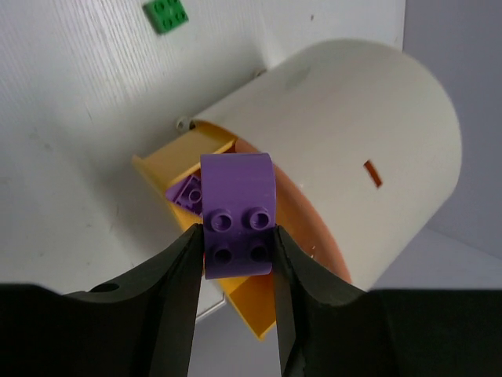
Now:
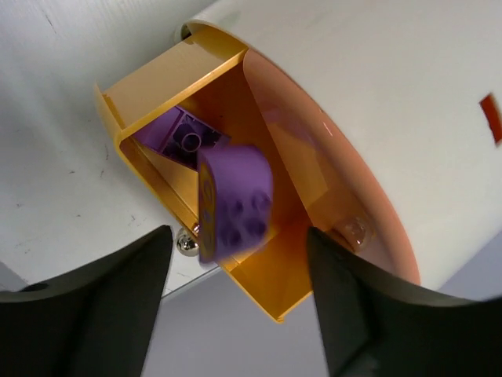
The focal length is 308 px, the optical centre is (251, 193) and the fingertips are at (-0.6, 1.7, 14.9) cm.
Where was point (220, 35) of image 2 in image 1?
[218, 129]
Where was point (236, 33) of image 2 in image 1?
[228, 128]
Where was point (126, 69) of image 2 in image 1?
[138, 147]
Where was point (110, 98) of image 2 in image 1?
[148, 165]
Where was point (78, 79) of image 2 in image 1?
[103, 154]
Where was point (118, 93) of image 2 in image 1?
[153, 162]
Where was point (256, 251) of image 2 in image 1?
[246, 281]
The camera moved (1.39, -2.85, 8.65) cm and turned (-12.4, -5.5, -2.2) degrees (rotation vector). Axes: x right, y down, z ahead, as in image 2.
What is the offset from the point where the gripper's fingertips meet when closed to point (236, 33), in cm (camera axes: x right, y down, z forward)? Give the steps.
In image 1: (228, 128)
Lens distortion: small
With the camera's turn undone = (228, 128) rotated by (12.4, 5.5, 2.2) degrees = (261, 54)
Parallax in x = 261 - 236 = 25 px
Pixels from centre = 261 - 251 = 10 px
Depth = (focal length * move right - pixels from centre * move ahead) / parallax = (308 * 1.39 - 10 * 8.65) / 25 = (428.12 - 86.5) / 25 = 341.62 / 25 = 13.7 cm
Right of the camera = (x - centre x) * depth / focal length = (236 - 251) * 13.7 / 308 = -0.7 cm
Down from the camera = (y - centre y) * depth / focal length = (33 - 193) * 13.7 / 308 = -7.1 cm
Offset = (right, down, depth) - fingertips = (-0.7, -7.1, 13.7) - (-0.6, 1.7, 14.9) = (-0.1, -8.8, -1.2) cm
Between the fingers? no
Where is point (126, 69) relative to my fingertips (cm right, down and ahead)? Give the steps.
In image 1: (138, 147)
Lens distortion: small
With the camera's turn undone = (138, 147) rotated by (12.4, 5.5, 2.2) degrees = (168, 74)
Parallax in x = 168 - 126 = 42 px
Pixels from centre = 168 - 251 = -83 px
Depth = (focal length * move right - pixels from centre * move ahead) / parallax = (308 * 1.39 - (-83) * 8.65) / 42 = (428.12 - (-717.95)) / 42 = 1146.07 / 42 = 27.3 cm
Right of the camera = (x - centre x) * depth / focal length = (126 - 251) * 27.3 / 308 = -11.1 cm
Down from the camera = (y - centre y) * depth / focal length = (69 - 193) * 27.3 / 308 = -11.0 cm
Offset = (right, down, depth) - fingertips = (-11.1, -11.0, 27.3) - (-0.6, 1.7, 14.9) = (-10.5, -12.7, 12.4) cm
Between the fingers? no
